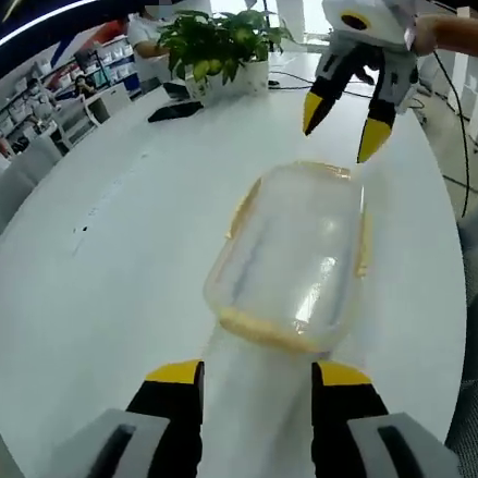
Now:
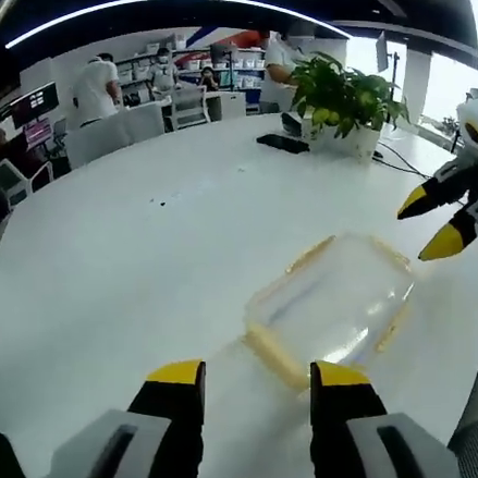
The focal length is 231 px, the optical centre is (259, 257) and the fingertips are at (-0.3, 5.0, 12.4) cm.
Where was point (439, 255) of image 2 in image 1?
[373, 150]
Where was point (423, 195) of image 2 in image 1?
[319, 101]
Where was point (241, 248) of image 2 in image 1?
[175, 232]
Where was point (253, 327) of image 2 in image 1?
[223, 312]
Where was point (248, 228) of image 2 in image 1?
[173, 208]
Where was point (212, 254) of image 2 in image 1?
[151, 251]
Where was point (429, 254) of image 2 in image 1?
[365, 154]
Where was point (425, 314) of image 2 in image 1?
[386, 212]
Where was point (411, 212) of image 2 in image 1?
[315, 122]
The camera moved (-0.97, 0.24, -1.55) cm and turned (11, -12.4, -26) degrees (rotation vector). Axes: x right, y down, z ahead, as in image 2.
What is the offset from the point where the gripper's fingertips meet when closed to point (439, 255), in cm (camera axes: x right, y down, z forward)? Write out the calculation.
In image 1: (373, 150)
Lens distortion: too large to triangulate
Estimated depth: about 17.0 cm
Right of the camera: about 17.1 cm
Down from the camera: about -0.2 cm
Offset = (right, down, depth) - fingertips = (17.1, -0.2, 17.0) - (-0.3, 5.0, 12.4) = (17.4, -5.2, 4.6) cm
Between the fingers? no
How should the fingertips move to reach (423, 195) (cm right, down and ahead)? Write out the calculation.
In image 1: (319, 101)
Lens distortion: too large to triangulate
Estimated depth: about 20.6 cm
Right of the camera: about 18.5 cm
Down from the camera: about -7.0 cm
Offset = (right, down, depth) - fingertips = (18.5, -7.0, 20.6) - (-0.3, 5.0, 12.4) = (18.8, -12.0, 8.2) cm
Between the fingers? no
